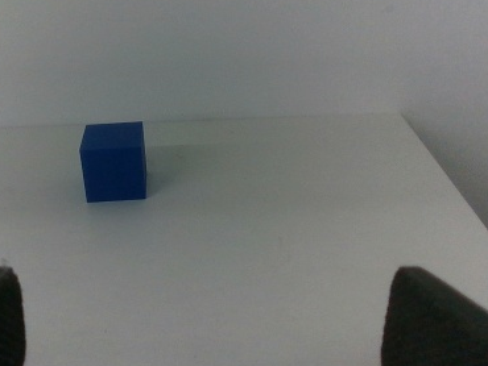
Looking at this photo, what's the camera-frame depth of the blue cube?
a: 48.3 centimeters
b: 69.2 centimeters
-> a
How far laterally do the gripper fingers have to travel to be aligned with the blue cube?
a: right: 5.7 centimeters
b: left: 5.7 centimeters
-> b
